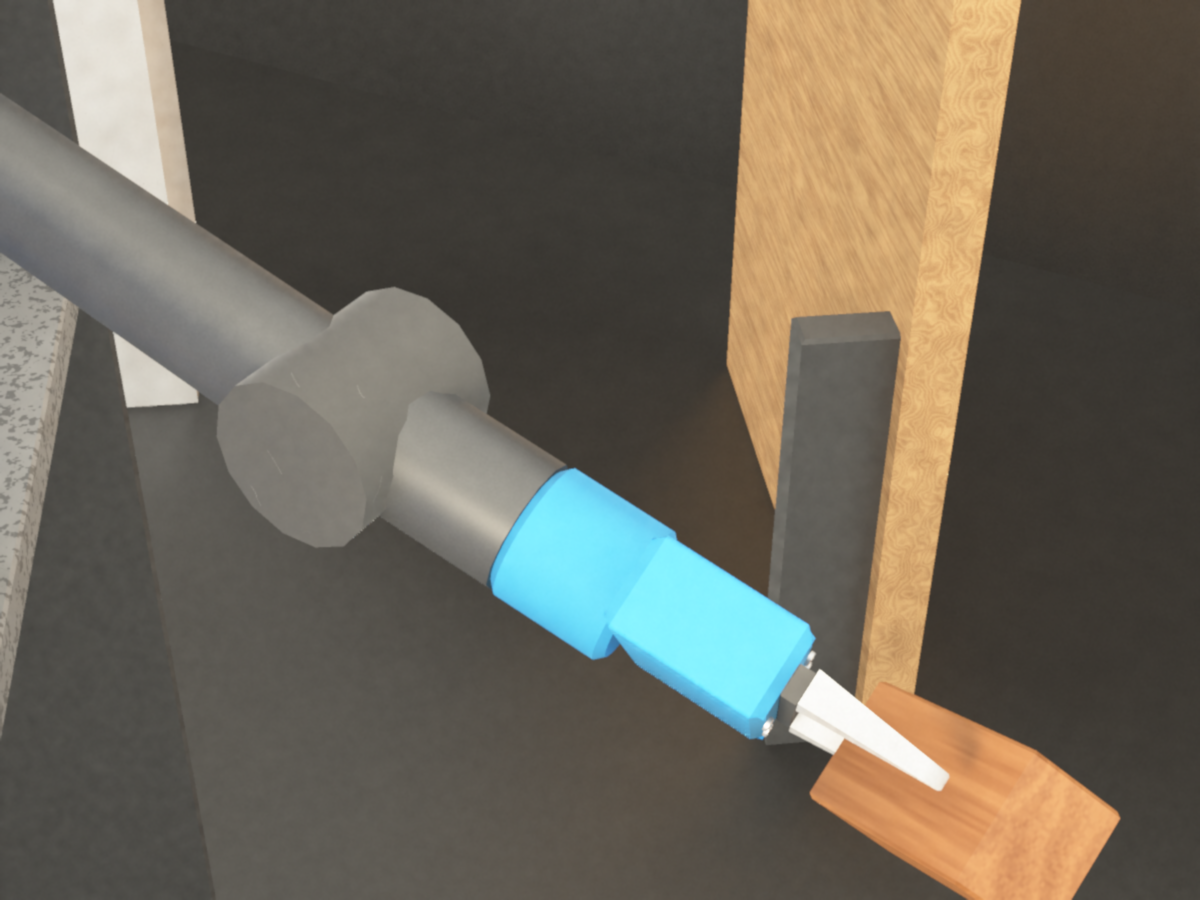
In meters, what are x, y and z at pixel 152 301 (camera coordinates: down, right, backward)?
(-0.050, -0.149, -0.610)

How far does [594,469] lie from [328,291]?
0.610 m

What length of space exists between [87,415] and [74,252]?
27.80 inches

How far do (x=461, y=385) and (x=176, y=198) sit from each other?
198.9cm

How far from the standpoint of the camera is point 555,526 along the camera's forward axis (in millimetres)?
573

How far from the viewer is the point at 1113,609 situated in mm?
2254

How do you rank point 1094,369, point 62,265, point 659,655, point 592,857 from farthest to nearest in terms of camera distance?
1. point 1094,369
2. point 592,857
3. point 62,265
4. point 659,655

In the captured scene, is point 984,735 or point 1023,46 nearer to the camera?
point 984,735

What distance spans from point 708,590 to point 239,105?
117.14 inches

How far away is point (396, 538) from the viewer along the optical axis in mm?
2353

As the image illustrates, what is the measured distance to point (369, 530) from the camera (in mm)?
2366

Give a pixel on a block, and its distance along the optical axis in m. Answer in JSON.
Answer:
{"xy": [979, 812], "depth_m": 0.530}

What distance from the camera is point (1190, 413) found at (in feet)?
8.492

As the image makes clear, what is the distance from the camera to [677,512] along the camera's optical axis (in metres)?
2.400

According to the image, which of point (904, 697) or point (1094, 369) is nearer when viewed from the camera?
point (904, 697)

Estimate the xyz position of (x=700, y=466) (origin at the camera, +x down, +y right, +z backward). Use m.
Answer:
(0.022, 0.136, -2.480)

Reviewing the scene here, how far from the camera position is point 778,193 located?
7.351 ft

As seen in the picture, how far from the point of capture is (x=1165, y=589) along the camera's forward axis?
2.285m
